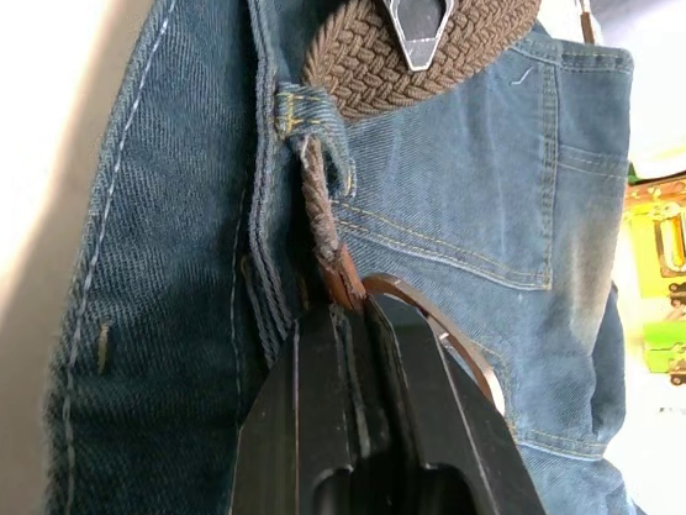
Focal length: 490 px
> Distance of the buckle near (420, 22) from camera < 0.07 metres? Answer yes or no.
no
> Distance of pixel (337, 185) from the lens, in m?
The camera is 0.111 metres from pixel (337, 185).
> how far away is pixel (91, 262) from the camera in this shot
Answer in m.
I'd estimate 0.086 metres.
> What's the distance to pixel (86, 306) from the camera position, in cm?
Close to 8.4 centimetres.
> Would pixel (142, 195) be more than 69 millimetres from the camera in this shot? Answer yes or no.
yes
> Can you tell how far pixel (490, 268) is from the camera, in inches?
Its depth is about 9.1 inches.
